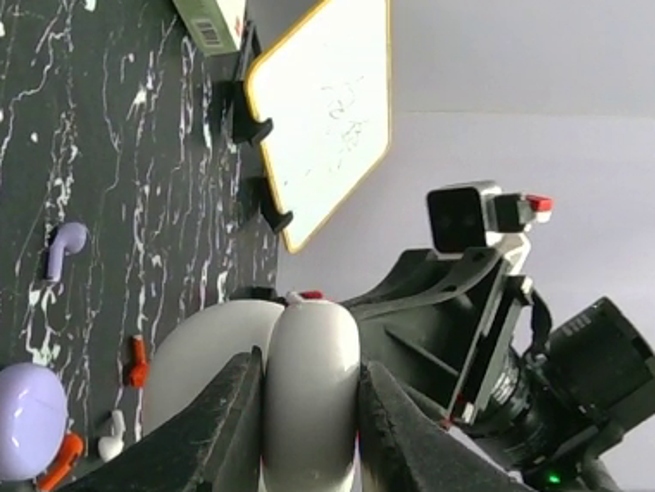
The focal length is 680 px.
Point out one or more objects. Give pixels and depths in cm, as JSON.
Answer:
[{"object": "case", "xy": [309, 422], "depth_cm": 12.8}]

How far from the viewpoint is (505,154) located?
93.0cm

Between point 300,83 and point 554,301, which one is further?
point 554,301

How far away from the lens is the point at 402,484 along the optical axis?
80 millimetres

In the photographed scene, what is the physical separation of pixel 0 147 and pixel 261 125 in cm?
35.5

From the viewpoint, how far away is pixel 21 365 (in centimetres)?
28.2

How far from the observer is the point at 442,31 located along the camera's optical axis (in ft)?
2.580

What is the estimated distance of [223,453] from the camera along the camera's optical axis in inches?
3.62

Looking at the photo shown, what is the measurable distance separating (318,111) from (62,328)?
43.3 cm

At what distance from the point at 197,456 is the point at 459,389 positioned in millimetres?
268

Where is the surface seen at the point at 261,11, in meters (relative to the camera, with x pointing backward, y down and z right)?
(-0.770, -0.261, -0.074)

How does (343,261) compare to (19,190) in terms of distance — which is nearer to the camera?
(19,190)

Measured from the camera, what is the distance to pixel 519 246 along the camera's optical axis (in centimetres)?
41.1

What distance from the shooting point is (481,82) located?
876 mm

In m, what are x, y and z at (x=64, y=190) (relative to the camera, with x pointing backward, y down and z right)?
(-0.341, -0.028, -0.133)

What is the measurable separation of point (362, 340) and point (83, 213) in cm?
16.5

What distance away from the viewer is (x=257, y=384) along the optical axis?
0.131 meters

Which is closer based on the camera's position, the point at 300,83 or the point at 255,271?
the point at 300,83
